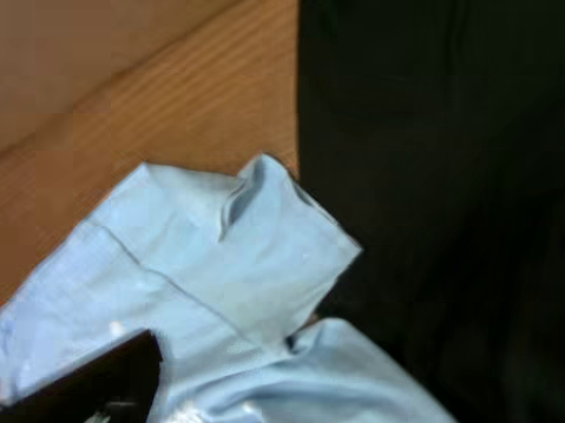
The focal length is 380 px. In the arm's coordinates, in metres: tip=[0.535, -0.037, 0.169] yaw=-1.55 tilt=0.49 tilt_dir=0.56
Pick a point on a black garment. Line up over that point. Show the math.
Black garment: pixel (506, 117)
Spot straight below the gripper: (403, 259)
Gap right in the picture ≈ 0.066 m
Gap up in the picture ≈ 0.095 m
Picture right, in the arm's axes = (cos(yaw), sin(yaw)) = (cos(-1.55), sin(-1.55)) = (0.021, -1.000)
Picture up, in the arm's axes = (-sin(yaw), cos(yaw)) = (1.000, 0.021)
Move = gap right × picture right + gap up × picture up = 0.066 × (0.021, -1.000) + 0.095 × (1.000, 0.021) = (0.096, -0.064) m
Goal = tip + move = (0.535, -0.037) + (0.096, -0.064) = (0.631, -0.101) m
Distance to move = √(0.096² + (-0.064)²) = 0.115 m
Lined up before moving (within 0.02 m)? 0.115 ≥ 0.02, so no
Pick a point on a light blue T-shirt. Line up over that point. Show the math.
Light blue T-shirt: pixel (204, 259)
Spot straight below the gripper: (403, 259)
Gap right in the picture ≈ -0.159 m
Gap up in the picture ≈ -0.009 m
Picture right, in the arm's axes = (cos(yaw), sin(yaw)) = (cos(-1.55), sin(-1.55)) = (0.021, -1.000)
Picture up, in the arm's axes = (-sin(yaw), cos(yaw)) = (1.000, 0.021)
Move = gap right × picture right + gap up × picture up = -0.159 × (0.021, -1.000) + (-0.009) × (1.000, 0.021) = (-0.012, 0.159) m
Goal = tip + move = (0.535, -0.037) + (-0.012, 0.159) = (0.523, 0.122) m
Distance to move = √((-0.012)² + 0.159²) = 0.159 m
Lined up before moving (within 0.02 m)? 0.159 ≥ 0.02, so no
